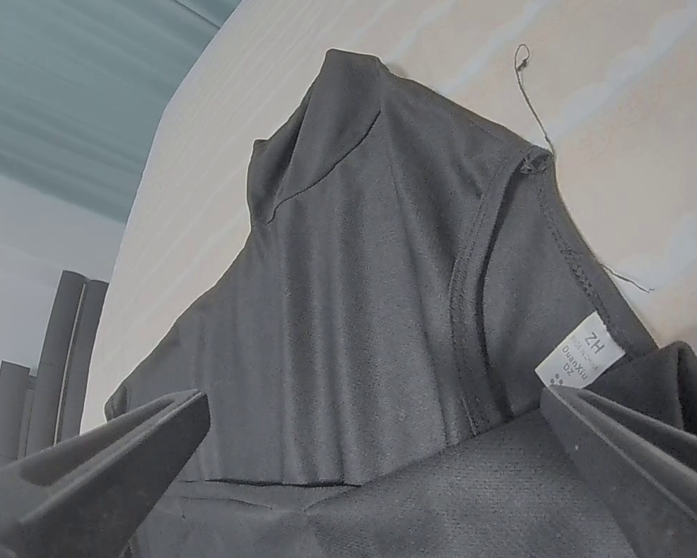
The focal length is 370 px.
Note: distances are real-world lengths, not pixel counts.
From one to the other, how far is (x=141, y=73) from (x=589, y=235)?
1.933m

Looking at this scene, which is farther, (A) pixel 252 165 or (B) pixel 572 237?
(A) pixel 252 165

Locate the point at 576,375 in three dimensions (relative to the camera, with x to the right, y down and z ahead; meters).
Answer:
(0.079, 0.036, 0.116)

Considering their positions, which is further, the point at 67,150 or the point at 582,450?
the point at 67,150

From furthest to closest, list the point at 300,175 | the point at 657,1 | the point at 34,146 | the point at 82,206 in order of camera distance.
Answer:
1. the point at 82,206
2. the point at 34,146
3. the point at 300,175
4. the point at 657,1

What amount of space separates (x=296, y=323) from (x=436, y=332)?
10.6cm

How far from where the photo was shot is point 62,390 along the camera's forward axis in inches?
67.76

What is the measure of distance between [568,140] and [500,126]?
0.036 m

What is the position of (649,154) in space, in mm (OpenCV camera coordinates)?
(119, -44, 111)

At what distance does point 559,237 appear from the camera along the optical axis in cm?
13.3

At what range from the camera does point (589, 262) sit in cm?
12.1

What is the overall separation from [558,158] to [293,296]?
0.179 m

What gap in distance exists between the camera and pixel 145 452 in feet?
0.237

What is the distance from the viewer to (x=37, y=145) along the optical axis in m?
1.649

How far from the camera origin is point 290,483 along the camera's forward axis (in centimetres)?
20.6

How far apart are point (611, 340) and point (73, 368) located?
2.412 metres

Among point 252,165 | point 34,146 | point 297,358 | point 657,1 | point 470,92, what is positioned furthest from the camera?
point 34,146

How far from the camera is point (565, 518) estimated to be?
0.344 feet

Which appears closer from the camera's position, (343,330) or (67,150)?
(343,330)

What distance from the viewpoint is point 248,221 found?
0.347 metres

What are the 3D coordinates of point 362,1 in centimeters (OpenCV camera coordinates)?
(1.2, -28.9, 31.6)

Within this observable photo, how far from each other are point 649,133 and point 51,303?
2678mm

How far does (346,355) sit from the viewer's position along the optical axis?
0.654 ft
